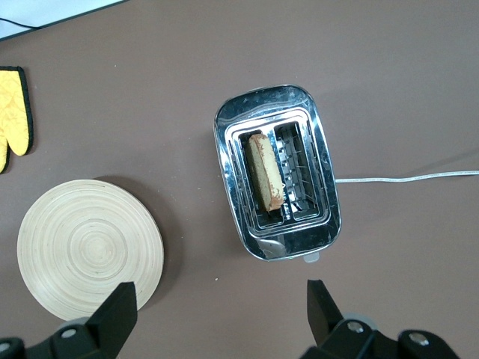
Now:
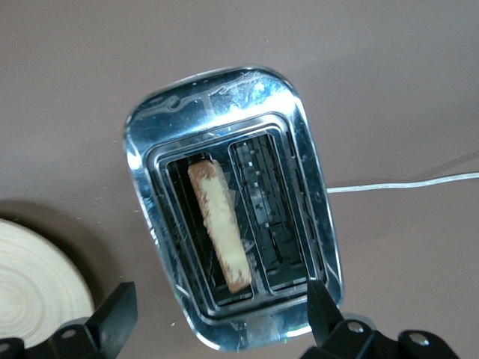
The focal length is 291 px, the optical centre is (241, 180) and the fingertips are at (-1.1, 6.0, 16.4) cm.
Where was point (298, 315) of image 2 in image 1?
[311, 238]
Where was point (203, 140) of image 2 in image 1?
[260, 123]
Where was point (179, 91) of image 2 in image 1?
[248, 96]
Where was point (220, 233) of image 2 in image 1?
[268, 166]
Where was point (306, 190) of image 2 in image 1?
[317, 155]
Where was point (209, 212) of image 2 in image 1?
[264, 154]
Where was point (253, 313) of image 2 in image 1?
[282, 232]
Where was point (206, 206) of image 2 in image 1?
[262, 151]
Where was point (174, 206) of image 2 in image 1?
[240, 161]
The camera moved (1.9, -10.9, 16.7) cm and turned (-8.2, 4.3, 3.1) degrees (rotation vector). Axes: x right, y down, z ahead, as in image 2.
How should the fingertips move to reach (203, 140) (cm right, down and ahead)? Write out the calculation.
Same point in image 1: (260, 123)
Lens distortion: small
Corrected for the turn = (260, 123) rotated by (8.2, -4.3, -3.1) degrees = (234, 78)
Shift in y = 78 - 140 = -62 px
Pixels from centre = 78 - 180 = -102 px
Depth = (focal length · move down - pixels from centre · move ahead) / shift = (291 · (-10.9) - (-102) · 16.7) / (-62) = (-3171.9 - (-1703.4)) / (-62) = -1468.5 / (-62) = 23.7 cm
Right of the camera = (x - centre x) · depth / focal length = (203 - 241) · 23.7 / 291 = -3.1 cm
Down from the camera = (y - centre y) · depth / focal length = (140 - 180) · 23.7 / 291 = -3.3 cm
From the fingertips = (right, down, depth) - fingertips = (-3.1, -3.3, 23.7) - (-1.1, 6.0, 16.4) = (-2.0, -9.3, 7.3) cm
Between the fingers? no
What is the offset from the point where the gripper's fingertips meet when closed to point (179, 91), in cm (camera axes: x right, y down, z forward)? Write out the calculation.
Same point in image 1: (248, 96)
Lens distortion: small
Corrected for the turn = (248, 96) rotated by (8.2, -4.3, -3.1) degrees = (220, 49)
Shift in y = 49 - 91 = -42 px
Pixels from centre = 49 - 180 = -131 px
Depth = (focal length · move down - pixels from centre · move ahead) / shift = (291 · (-10.9) - (-131) · 16.7) / (-42) = (-3171.9 - (-2187.7)) / (-42) = -984.2 / (-42) = 23.4 cm
Right of the camera = (x - centre x) · depth / focal length = (179 - 241) · 23.4 / 291 = -5.0 cm
Down from the camera = (y - centre y) · depth / focal length = (91 - 180) · 23.4 / 291 = -7.2 cm
From the fingertips = (right, down, depth) - fingertips = (-5.0, -7.2, 23.4) - (-1.1, 6.0, 16.4) = (-3.9, -13.2, 7.0) cm
Between the fingers? no
